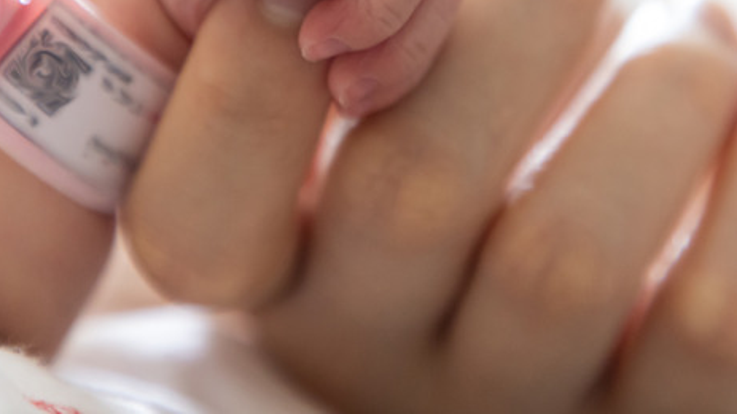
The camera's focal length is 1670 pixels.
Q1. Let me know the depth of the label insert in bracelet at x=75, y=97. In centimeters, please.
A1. 25.5 cm.

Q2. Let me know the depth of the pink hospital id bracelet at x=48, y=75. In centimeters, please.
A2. 25.3 cm.

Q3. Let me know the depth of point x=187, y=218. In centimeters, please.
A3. 25.3 cm.

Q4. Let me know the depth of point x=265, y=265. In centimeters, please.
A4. 26.0 cm.

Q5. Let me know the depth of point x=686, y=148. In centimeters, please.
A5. 26.7 cm.

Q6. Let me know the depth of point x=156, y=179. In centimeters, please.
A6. 25.4 cm.

